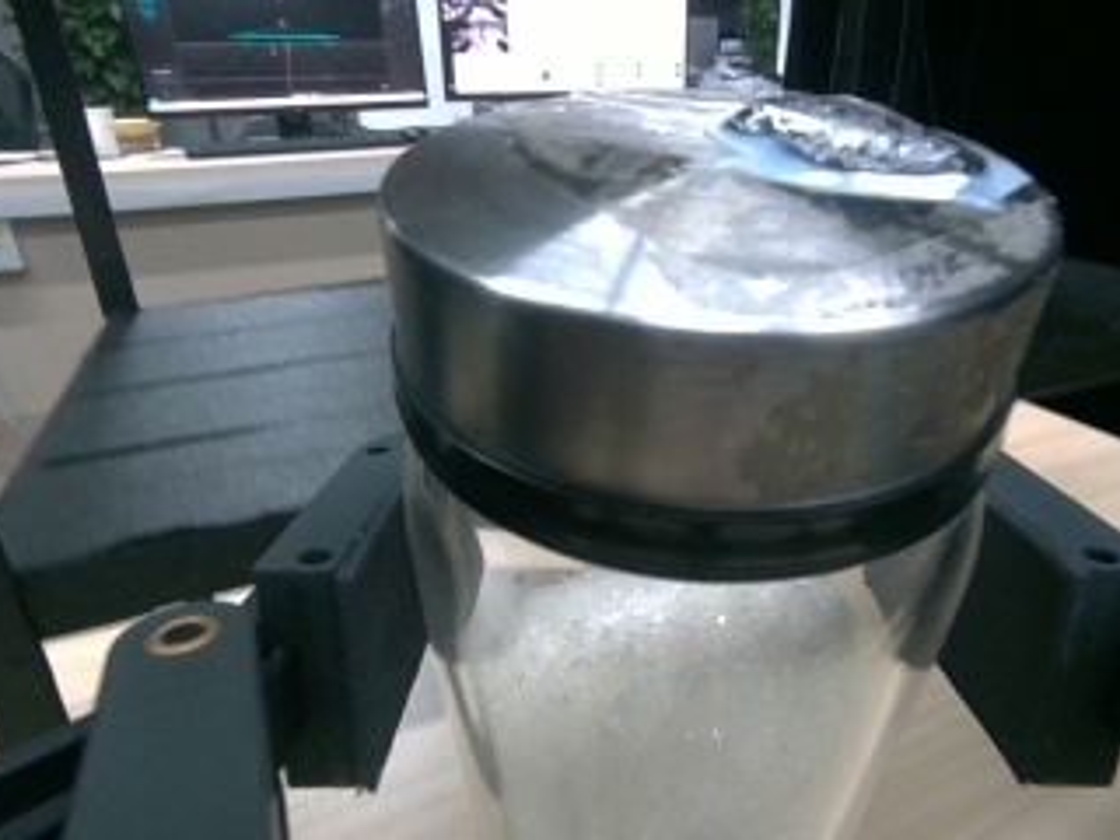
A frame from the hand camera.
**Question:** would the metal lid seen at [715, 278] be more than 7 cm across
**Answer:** No.

